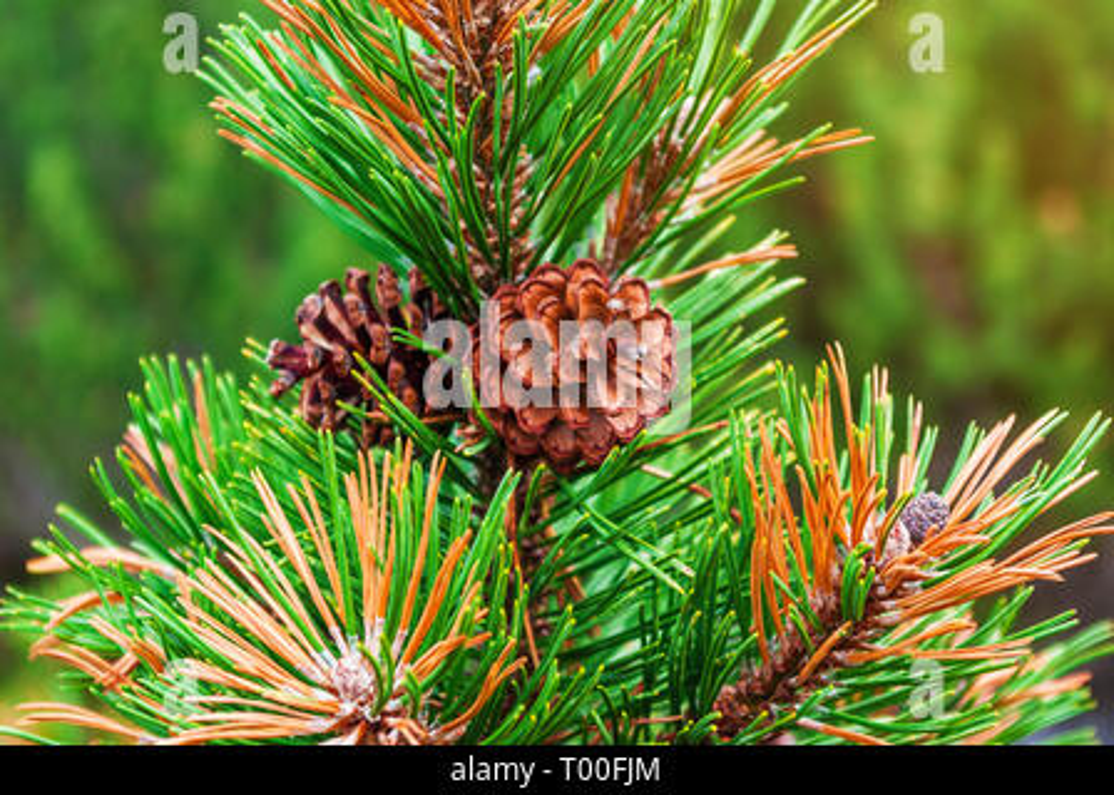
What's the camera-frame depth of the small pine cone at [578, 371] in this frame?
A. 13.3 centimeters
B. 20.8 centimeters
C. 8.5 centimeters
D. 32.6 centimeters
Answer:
D
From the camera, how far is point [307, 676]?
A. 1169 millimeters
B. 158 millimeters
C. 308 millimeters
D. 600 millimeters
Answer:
C
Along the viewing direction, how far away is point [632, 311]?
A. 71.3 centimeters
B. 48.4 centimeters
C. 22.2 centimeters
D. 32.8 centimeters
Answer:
D
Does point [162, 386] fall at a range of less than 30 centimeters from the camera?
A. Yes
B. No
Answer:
B
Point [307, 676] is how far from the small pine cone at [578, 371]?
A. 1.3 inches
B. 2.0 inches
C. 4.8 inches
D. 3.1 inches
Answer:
D
